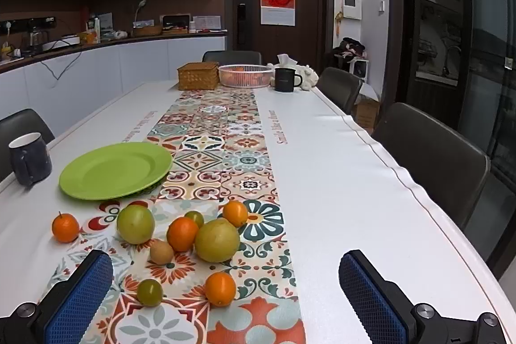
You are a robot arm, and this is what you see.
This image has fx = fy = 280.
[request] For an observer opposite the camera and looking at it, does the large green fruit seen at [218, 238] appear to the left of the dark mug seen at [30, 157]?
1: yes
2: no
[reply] 1
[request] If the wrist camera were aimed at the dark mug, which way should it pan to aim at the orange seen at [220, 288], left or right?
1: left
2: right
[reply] 2
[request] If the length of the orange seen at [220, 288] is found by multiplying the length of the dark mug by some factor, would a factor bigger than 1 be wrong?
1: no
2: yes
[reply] 2
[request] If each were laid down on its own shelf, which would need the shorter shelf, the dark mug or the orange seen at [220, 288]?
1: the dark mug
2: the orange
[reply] 2
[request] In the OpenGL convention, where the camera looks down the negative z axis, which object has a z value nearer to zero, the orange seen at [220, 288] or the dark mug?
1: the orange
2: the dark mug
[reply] 1
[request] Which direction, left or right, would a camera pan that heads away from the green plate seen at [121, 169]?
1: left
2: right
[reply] 2
